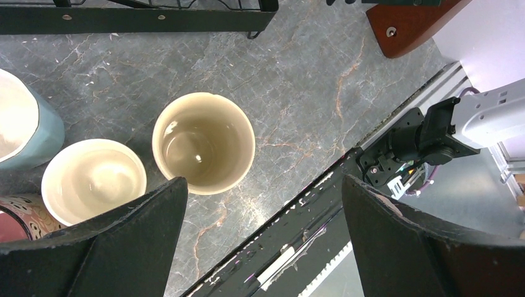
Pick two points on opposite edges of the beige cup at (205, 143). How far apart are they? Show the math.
Physical span ≈ 9.2 cm
Edge pixels: (160, 115), (248, 170)
Apparent span = √((248 - 160)² + (170 - 115)²) = 104 px
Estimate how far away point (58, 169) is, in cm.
22.8
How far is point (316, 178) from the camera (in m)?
0.447
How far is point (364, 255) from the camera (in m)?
0.115
